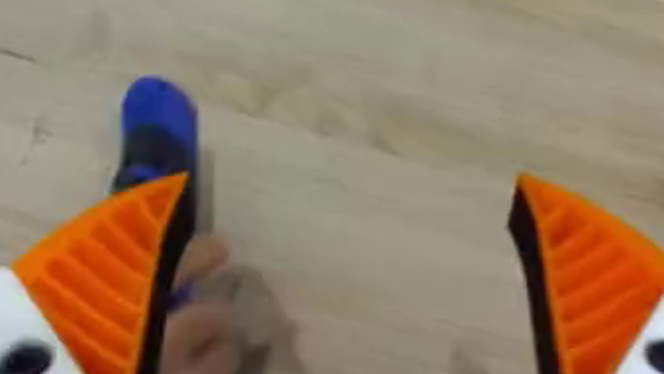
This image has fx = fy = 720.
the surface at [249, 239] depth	0.405 m
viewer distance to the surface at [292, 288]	0.416 m
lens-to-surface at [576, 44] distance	0.433 m
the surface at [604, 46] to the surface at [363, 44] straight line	0.154 m
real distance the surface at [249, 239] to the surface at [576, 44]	0.229 m
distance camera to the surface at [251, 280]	0.410 m
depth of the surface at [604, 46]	0.438 m
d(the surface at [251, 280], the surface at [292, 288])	0.025 m
